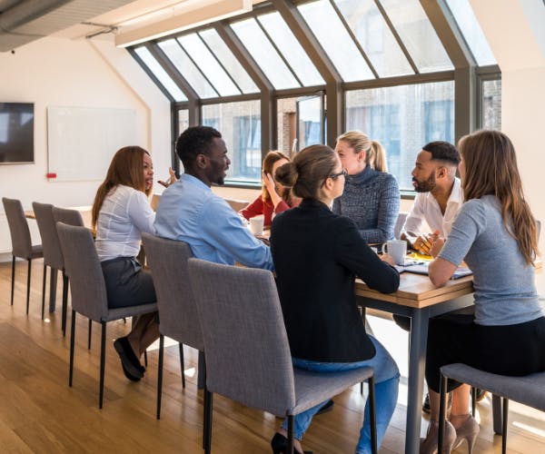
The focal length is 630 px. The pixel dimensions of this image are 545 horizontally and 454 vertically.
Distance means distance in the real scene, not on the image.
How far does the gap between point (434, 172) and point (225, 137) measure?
5.92 metres

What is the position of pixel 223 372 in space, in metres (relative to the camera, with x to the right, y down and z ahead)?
(-0.16, 0.49, 2.12)

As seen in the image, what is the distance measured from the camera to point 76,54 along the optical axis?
27.2ft

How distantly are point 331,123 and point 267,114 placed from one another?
1161 millimetres

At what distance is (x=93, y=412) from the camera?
10.1 feet

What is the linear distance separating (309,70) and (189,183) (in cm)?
486

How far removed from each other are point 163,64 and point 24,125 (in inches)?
81.4

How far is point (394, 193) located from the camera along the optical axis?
11.7ft

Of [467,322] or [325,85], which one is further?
[325,85]

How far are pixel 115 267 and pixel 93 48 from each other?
5.93 metres

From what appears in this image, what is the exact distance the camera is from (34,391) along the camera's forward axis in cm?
334

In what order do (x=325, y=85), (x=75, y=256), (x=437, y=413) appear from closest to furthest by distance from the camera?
1. (x=437, y=413)
2. (x=75, y=256)
3. (x=325, y=85)

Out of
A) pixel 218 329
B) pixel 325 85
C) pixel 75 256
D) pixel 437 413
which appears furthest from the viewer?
pixel 325 85

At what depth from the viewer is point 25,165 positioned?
7.90m

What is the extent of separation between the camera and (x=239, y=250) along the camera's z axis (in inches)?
103

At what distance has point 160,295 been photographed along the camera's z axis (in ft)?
9.05

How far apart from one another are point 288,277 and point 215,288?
32 cm

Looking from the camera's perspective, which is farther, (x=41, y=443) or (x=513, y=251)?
(x=41, y=443)

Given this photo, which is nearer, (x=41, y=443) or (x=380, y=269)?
(x=380, y=269)

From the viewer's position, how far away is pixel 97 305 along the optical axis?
3.13m

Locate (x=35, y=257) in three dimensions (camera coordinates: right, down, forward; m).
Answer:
(-1.89, 0.24, 5.01)

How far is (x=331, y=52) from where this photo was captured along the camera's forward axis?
6.82m

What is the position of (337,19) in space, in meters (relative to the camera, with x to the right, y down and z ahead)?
(0.67, -2.14, 6.47)
